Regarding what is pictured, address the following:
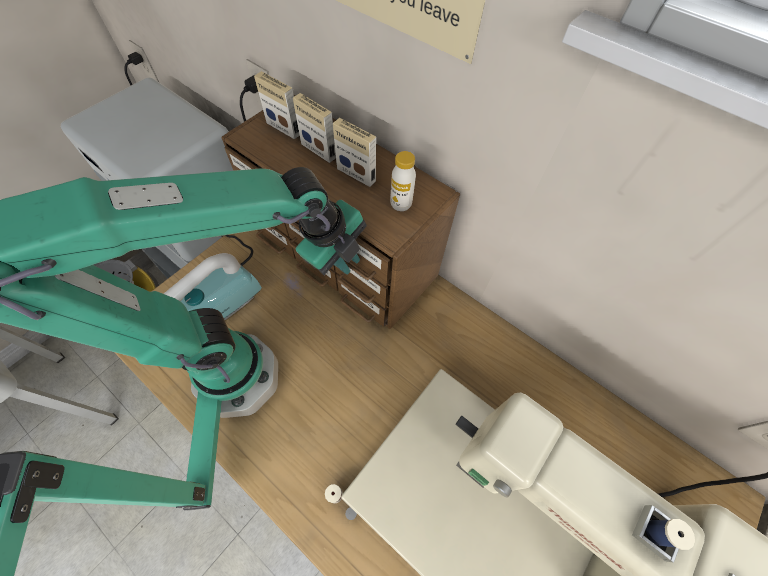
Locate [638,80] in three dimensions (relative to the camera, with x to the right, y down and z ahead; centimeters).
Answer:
(28.7, -23.4, 45.0)

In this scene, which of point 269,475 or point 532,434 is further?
point 269,475

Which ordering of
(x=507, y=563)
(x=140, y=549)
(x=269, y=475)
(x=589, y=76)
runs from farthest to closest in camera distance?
(x=140, y=549) > (x=269, y=475) > (x=507, y=563) > (x=589, y=76)

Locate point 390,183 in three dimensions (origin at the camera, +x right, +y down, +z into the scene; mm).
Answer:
(12, -199, 761)

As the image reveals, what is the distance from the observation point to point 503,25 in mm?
504

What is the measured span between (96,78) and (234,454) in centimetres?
140.2

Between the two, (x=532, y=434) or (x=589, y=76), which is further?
(x=532, y=434)

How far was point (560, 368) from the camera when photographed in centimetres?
90.2

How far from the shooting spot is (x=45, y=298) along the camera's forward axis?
0.40m

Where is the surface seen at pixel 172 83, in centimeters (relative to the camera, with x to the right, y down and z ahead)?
(-68.2, -66.0, 128.9)

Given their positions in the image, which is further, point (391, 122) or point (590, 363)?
point (590, 363)

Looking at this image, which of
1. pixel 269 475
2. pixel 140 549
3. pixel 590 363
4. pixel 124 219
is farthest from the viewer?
pixel 140 549

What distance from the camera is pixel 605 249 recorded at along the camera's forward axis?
2.081 ft

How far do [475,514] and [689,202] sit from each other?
58.8 cm

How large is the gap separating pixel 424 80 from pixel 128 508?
5.757 feet

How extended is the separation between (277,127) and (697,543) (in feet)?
3.08

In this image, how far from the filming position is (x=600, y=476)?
518 millimetres

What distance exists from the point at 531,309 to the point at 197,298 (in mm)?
727

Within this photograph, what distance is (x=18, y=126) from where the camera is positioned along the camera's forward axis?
50.94 inches

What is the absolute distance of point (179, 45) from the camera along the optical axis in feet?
3.57

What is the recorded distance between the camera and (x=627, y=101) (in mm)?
471

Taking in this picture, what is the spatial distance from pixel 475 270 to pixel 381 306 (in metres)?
0.23

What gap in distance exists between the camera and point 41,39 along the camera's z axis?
1217 mm
